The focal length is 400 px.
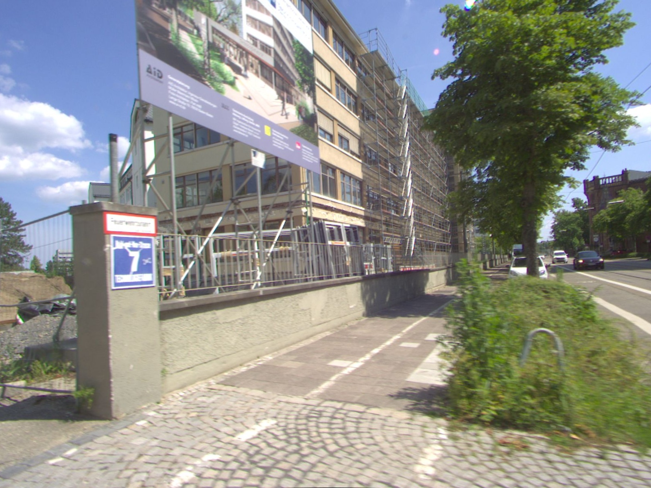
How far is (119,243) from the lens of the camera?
3815 mm

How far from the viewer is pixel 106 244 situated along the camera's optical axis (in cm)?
371

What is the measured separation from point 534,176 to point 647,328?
5.91 meters

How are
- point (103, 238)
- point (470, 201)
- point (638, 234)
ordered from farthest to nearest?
point (638, 234) > point (470, 201) > point (103, 238)

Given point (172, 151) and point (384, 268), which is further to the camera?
point (384, 268)

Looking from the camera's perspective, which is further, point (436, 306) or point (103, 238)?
point (436, 306)

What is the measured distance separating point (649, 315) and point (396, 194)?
38.1 meters

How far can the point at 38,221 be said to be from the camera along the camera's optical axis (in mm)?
4509

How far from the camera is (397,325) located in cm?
867

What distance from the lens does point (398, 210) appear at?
47.3 metres

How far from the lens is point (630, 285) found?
1704 cm

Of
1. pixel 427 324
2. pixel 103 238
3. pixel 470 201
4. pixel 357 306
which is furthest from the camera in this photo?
pixel 470 201

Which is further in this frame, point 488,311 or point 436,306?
point 436,306

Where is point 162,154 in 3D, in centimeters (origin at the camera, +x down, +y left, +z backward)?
(-118, 223, -549)

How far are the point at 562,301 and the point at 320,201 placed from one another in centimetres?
2157

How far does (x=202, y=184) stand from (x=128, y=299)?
33947mm

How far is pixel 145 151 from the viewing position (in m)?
5.64

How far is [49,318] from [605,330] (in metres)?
12.1

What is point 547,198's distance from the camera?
13185 mm

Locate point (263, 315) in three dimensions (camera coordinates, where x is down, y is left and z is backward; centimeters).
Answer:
(105, 95, -606)

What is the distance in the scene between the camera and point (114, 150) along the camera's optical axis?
405 cm

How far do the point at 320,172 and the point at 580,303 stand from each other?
5.83 m

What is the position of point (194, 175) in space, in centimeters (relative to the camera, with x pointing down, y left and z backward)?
(-513, 1030, -3153)
